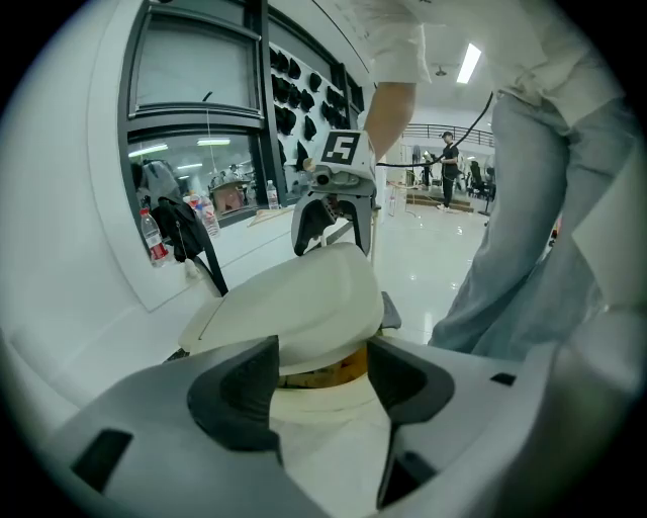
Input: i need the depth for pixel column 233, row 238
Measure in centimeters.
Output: Roughly 67 centimeters.
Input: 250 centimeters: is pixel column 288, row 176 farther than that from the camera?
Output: No.
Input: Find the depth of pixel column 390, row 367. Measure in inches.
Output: Roughly 3 inches.
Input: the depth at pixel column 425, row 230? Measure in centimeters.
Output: Roughly 188 centimeters.
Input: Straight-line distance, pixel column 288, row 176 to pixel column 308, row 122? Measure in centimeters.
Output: Roughly 64 centimeters.
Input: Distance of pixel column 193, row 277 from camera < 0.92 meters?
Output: Yes.
